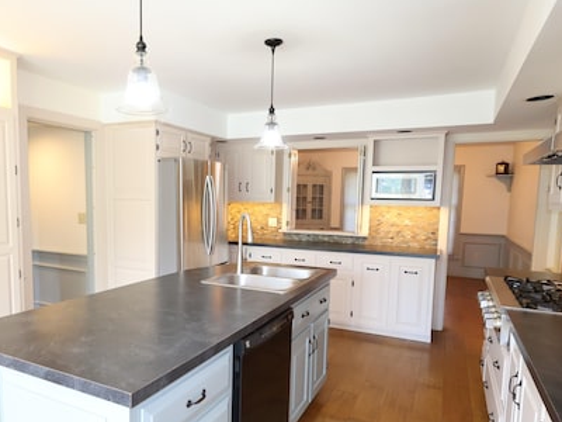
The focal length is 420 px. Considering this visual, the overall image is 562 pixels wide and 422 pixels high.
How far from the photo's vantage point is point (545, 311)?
2182 mm

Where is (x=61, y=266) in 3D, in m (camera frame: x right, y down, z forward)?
(-2.47, 0.62, 4.37)

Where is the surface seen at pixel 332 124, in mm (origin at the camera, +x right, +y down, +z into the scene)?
(500, -886, 4575)

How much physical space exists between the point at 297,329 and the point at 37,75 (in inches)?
112

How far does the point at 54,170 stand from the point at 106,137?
35.7 inches

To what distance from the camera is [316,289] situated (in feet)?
8.53

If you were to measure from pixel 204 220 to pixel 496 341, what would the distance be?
2.55 meters

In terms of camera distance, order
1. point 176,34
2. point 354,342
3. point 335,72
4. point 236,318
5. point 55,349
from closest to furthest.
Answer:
point 55,349 < point 236,318 < point 176,34 < point 335,72 < point 354,342

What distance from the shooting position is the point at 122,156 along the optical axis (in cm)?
389

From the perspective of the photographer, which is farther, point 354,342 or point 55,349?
point 354,342

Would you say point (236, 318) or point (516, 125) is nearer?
point (236, 318)

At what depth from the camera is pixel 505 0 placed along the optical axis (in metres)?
2.31

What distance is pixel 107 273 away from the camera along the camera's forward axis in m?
3.97

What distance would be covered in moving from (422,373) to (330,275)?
1388 mm

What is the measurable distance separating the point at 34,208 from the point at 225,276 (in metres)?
2.99

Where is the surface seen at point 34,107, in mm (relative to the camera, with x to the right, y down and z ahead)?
(-1974, -828, 3168)

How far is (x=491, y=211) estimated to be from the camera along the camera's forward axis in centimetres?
763

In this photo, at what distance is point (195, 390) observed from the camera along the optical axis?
138 centimetres

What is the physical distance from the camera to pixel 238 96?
415 cm

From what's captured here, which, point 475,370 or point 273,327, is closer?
point 273,327

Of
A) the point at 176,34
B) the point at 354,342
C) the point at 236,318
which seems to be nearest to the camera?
the point at 236,318

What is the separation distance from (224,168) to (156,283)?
2.37 meters

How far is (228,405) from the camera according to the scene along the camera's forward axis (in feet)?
5.36
